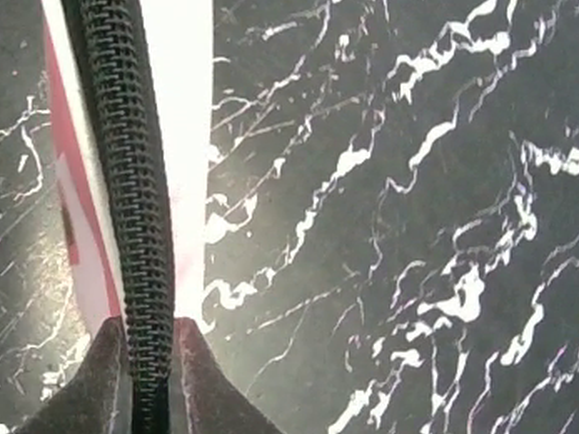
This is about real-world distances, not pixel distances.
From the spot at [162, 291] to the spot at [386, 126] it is 43 cm.
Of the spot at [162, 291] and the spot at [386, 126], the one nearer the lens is the spot at [162, 291].
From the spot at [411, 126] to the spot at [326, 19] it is 9 cm.
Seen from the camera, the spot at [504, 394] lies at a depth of 52 cm.
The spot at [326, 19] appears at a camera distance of 51 cm.
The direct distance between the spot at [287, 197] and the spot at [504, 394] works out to 21 cm.
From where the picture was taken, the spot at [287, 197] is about 48 cm away.
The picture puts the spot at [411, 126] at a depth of 53 cm.
